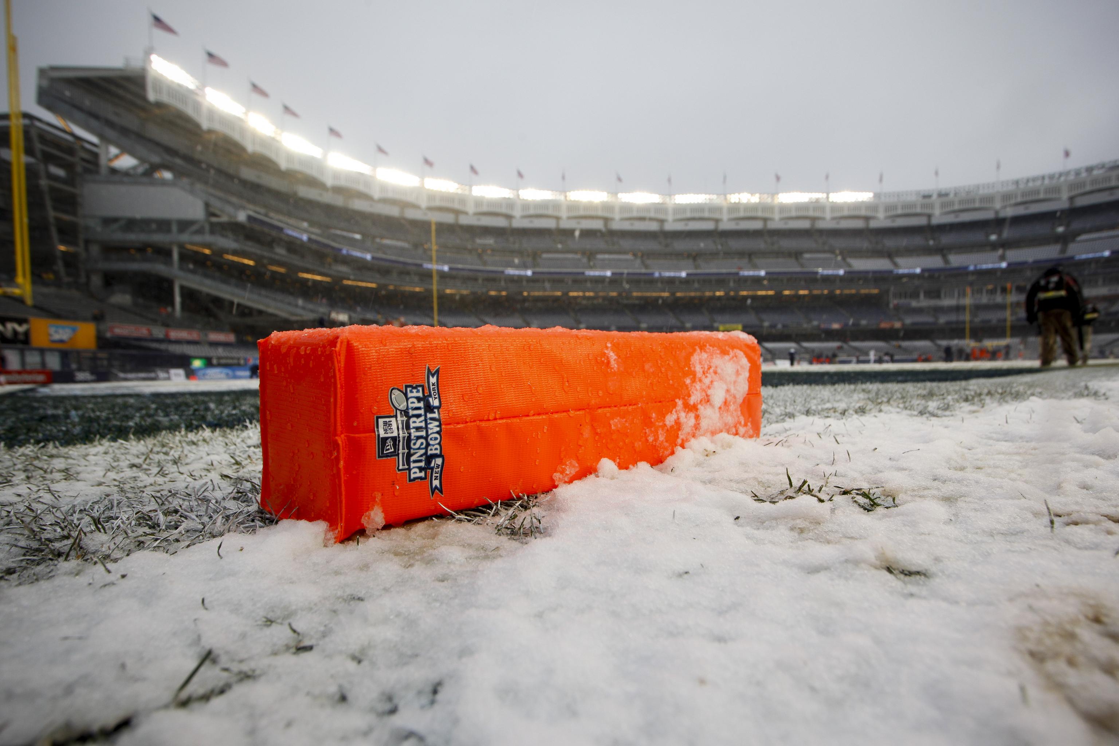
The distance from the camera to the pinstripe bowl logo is 33.9 centimeters.
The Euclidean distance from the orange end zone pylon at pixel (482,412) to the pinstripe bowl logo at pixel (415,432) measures 4.4 centimeters.
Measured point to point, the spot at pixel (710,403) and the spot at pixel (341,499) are 26.7 centimeters apart.
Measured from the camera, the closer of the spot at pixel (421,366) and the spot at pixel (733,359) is the spot at pixel (421,366).
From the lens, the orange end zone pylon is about 34.8 centimeters away.
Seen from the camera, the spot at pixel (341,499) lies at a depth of 33.0 centimeters.
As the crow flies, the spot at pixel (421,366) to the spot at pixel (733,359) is 23.6 centimeters.
